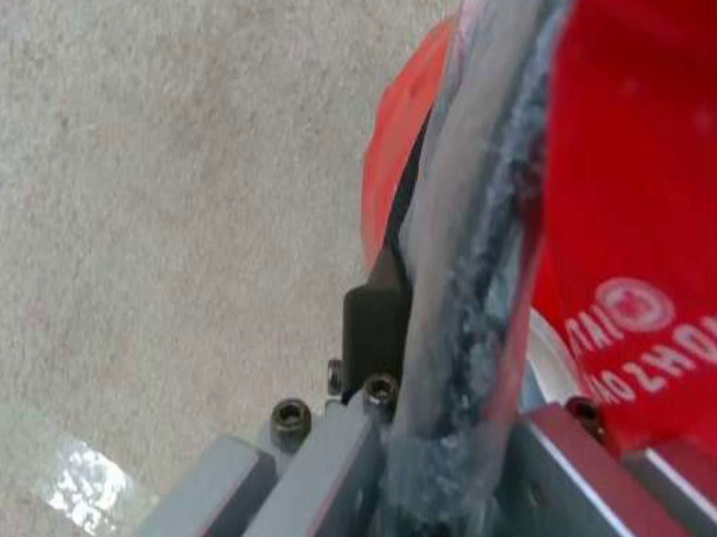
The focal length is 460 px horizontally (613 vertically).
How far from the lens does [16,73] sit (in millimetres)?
391

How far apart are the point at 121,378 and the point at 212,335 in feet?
0.260

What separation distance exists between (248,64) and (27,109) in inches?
7.48

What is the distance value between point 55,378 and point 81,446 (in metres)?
0.048

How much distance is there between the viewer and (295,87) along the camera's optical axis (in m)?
0.435

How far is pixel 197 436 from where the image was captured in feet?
1.283

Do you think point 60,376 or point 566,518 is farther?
point 60,376

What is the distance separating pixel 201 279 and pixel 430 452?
0.350m

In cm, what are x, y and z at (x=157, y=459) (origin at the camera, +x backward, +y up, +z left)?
(-38.4, -12.2, 17.1)

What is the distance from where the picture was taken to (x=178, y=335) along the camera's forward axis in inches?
15.58

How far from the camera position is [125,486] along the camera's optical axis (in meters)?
0.377

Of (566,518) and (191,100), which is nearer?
(566,518)

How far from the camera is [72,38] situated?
40.2 centimetres

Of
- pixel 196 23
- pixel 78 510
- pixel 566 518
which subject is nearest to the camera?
pixel 566 518

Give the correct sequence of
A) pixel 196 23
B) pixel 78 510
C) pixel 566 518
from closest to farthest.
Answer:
pixel 566 518 < pixel 78 510 < pixel 196 23

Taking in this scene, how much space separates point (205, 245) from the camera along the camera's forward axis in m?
0.407

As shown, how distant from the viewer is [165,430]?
1.270 ft

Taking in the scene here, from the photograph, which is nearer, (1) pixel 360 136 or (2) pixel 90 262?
(2) pixel 90 262

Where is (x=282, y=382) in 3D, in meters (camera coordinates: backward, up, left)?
(-0.408, -0.077, 0.068)

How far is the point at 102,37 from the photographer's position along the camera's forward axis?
16.01 inches

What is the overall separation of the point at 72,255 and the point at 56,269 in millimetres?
15

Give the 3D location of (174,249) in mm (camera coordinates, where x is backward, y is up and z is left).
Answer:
(-402, 12, 163)

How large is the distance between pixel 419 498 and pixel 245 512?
0.112 feet
